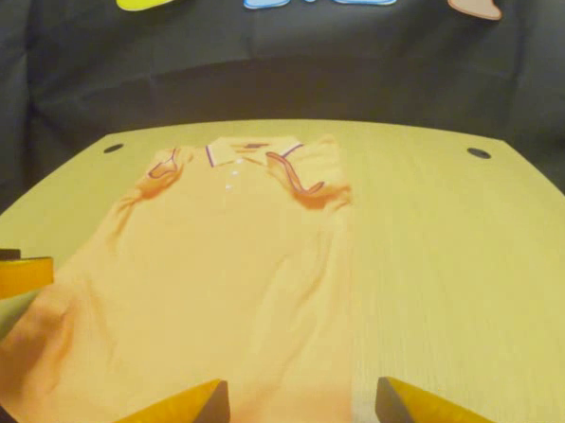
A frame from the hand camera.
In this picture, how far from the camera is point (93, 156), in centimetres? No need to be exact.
64 centimetres.
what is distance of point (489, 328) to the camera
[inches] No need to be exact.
About 8 inches.
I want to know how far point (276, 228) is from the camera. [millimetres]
Depth: 328 millimetres.
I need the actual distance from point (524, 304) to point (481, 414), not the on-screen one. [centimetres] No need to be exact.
Somewhere around 14 centimetres.
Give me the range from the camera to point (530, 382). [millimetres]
Looks like 138 millimetres.
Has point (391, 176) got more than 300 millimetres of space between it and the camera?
yep
